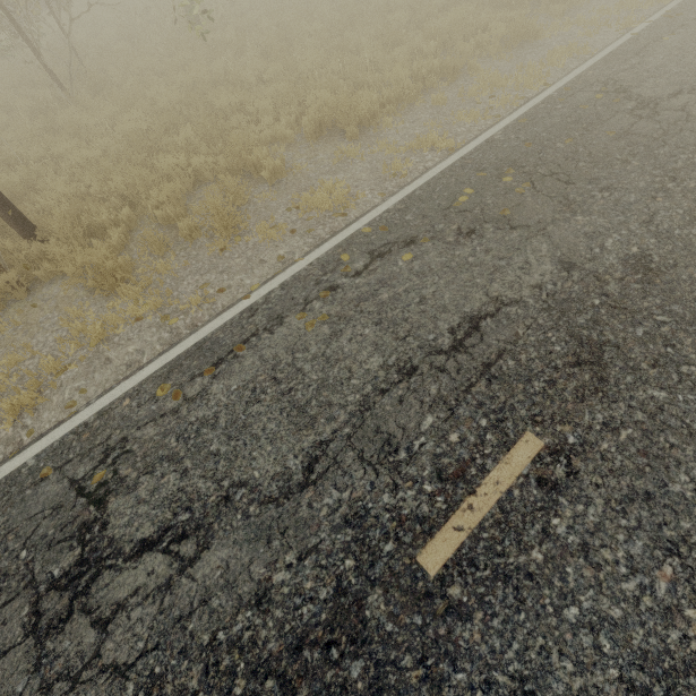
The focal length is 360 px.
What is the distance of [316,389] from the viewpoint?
3886 millimetres

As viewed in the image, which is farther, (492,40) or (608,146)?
(492,40)

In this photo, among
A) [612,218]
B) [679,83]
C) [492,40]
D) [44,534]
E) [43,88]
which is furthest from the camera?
[43,88]

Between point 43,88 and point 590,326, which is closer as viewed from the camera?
point 590,326

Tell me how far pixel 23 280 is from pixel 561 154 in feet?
28.5

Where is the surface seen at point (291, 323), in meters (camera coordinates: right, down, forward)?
(-0.70, -0.31, 4.51)

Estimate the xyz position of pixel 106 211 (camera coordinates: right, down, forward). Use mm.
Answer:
(-4123, -2346, 6263)

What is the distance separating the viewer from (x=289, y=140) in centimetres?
753

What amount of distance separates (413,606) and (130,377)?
393cm

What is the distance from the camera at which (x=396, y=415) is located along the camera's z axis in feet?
11.7

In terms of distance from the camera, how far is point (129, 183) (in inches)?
256

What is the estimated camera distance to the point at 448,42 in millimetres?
9106

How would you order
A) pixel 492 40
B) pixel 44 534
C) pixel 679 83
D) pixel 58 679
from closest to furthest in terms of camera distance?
1. pixel 58 679
2. pixel 44 534
3. pixel 679 83
4. pixel 492 40

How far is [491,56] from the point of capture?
8.49 metres

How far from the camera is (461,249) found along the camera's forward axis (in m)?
4.77

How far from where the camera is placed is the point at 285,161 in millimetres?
7109

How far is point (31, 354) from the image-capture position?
507cm

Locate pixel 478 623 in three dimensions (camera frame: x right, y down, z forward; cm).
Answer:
(94, 198, 260)

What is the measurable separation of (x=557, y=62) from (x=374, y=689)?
10718 millimetres

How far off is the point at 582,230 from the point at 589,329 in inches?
64.1

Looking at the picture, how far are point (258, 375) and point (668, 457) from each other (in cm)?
393

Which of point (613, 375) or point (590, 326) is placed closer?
point (613, 375)

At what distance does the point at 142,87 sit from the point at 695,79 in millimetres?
11934
